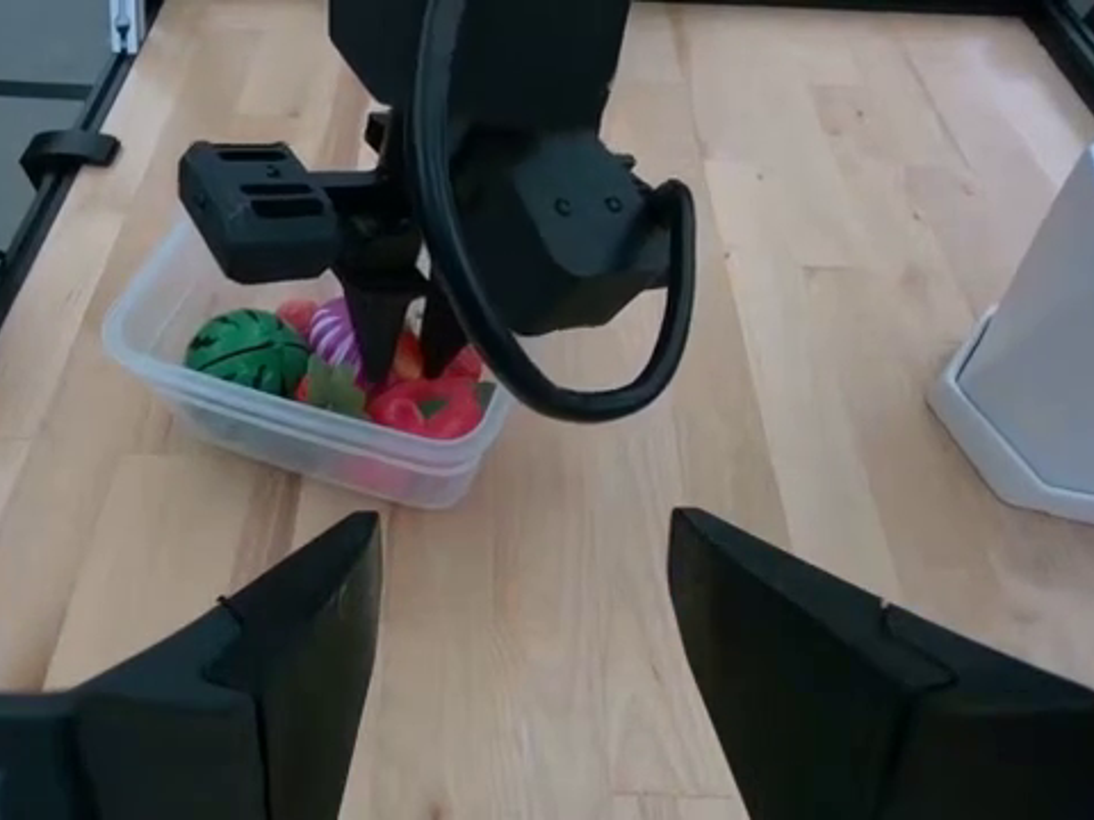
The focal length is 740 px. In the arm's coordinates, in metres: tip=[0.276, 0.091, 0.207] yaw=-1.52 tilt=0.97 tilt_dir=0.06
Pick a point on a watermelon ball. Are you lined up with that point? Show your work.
Watermelon ball: pixel (249, 349)
Where the gripper would land, going straight down: (487, 776)
Offset right in the image ≈ -0.102 m
Offset up in the image ≈ 0.160 m
Image right, in the arm's axes = (cos(yaw), sin(yaw)) = (cos(-1.52), sin(-1.52)) = (0.051, -0.999)
Image up, in the arm's axes = (-sin(yaw), cos(yaw)) = (0.999, 0.051)
Move = offset right × image right + offset up × image up = -0.102 × (0.051, -0.999) + 0.160 × (0.999, 0.051) = (0.155, 0.110) m
New position = tip + move = (0.276, 0.091) + (0.155, 0.110) = (0.431, 0.201) m
Distance to move = √(0.155² + 0.110²) = 0.190 m
Lined up (within 0.02 m)? 0.190 ≥ 0.02, so no
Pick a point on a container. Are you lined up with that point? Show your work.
Container: pixel (415, 470)
Where the gripper would land, going straight down: (487, 776)
Offset right in the image ≈ -0.027 m
Offset up in the image ≈ 0.098 m
Image right, in the arm's axes = (cos(yaw), sin(yaw)) = (cos(-1.52), sin(-1.52)) = (0.051, -0.999)
Image up, in the arm's axes = (-sin(yaw), cos(yaw)) = (0.999, 0.051)
Move = offset right × image right + offset up × image up = -0.027 × (0.051, -0.999) + 0.098 × (0.999, 0.051) = (0.097, 0.032) m
New position = tip + move = (0.276, 0.091) + (0.097, 0.032) = (0.373, 0.123) m
Distance to move = √(0.097² + 0.032²) = 0.102 m
Lined up (within 0.02 m)? 0.102 ≥ 0.02, so no
